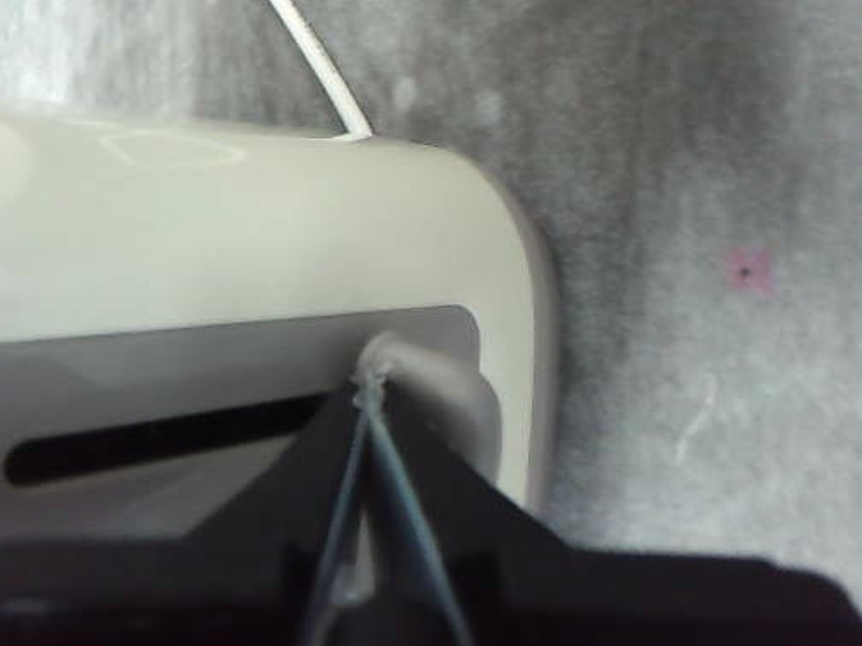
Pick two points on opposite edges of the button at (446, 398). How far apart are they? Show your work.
Actual size ~ 3.0 cm
Opposite edges: (369, 342), (503, 440)
Size in the image = sqrt((503 - 369)**2 + (440 - 342)**2) = 166 px
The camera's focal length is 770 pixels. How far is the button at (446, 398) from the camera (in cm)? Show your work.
Depth = focal length * actual size / size in the image = 770 * 3.0 / 166 = 13.9 cm
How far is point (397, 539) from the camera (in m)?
0.098
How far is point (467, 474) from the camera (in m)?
0.096
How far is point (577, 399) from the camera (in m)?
0.189
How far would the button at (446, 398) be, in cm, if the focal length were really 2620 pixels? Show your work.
Depth = focal length * actual size / size in the image = 2620 * 3.0 / 166 = 47.3 cm
